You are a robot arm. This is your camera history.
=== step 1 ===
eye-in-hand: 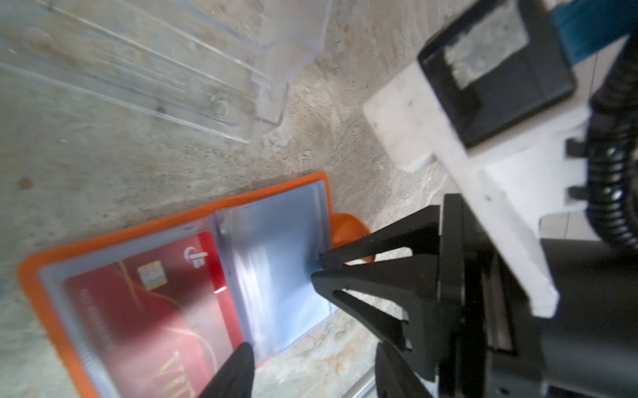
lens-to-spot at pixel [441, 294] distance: 9.5 centimetres
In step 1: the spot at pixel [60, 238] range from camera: 9.3 centimetres
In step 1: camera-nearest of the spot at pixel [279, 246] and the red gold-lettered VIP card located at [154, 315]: The red gold-lettered VIP card located at [154, 315]
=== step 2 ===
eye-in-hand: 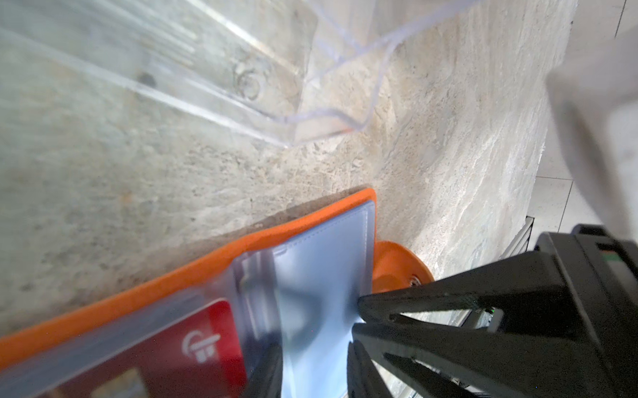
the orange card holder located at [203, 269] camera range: 7.1 centimetres
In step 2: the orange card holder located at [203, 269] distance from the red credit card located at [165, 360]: 2.4 centimetres
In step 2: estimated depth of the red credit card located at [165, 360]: 6.3 centimetres
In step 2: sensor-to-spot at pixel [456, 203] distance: 20.8 centimetres
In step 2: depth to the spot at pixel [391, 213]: 14.1 centimetres
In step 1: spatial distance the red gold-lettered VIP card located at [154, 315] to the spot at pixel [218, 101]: 10.2 centimetres
